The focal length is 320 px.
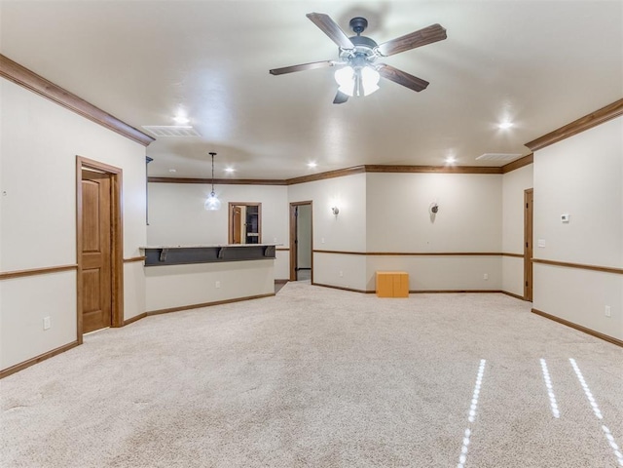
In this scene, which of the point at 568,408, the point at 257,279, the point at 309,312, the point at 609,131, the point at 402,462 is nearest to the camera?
the point at 402,462

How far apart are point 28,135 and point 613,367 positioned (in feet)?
19.1

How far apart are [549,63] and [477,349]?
2.78 metres

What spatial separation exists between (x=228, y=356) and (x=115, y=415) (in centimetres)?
119

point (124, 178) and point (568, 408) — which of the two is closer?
point (568, 408)

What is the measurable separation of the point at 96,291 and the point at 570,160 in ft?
20.9

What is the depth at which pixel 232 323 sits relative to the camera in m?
4.48

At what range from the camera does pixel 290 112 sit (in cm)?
379

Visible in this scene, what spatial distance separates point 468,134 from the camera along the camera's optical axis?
463 centimetres

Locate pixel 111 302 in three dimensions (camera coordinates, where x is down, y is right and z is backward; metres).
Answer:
(0.90, -2.61, -4.23)

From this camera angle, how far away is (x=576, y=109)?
3699mm

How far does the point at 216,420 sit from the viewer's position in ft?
7.10

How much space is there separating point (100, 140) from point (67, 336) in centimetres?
225

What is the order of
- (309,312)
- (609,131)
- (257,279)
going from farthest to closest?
(257,279)
(309,312)
(609,131)

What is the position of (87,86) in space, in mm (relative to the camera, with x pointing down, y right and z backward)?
(-1435, -2183, -3156)

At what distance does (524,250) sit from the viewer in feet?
19.8

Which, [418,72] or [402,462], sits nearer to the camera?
[402,462]

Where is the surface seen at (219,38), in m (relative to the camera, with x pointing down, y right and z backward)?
(-1.41, -0.67, -2.35)

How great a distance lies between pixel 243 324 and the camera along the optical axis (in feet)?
14.6

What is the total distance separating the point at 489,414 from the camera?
2.23 metres

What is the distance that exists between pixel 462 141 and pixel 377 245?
8.38 ft

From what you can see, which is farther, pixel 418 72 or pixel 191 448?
pixel 418 72

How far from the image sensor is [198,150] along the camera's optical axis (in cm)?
559
